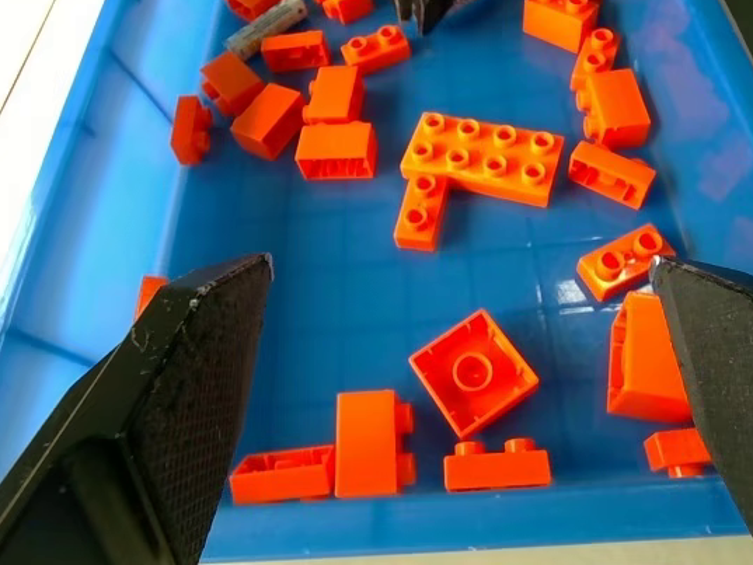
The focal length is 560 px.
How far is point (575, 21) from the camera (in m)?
0.236
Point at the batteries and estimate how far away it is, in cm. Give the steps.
Location: (262, 30)
Edges: (232, 53), (302, 1)
Size in pixels = √((302 - 232)² + (53 - 1)²) = 87 px
Physical size ≈ 4.3 cm
Distance = focal length · physical size / size in pixels = 560 · 4.3 / 87 = 27.7 cm
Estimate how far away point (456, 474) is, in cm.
15.3
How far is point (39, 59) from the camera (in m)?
0.291
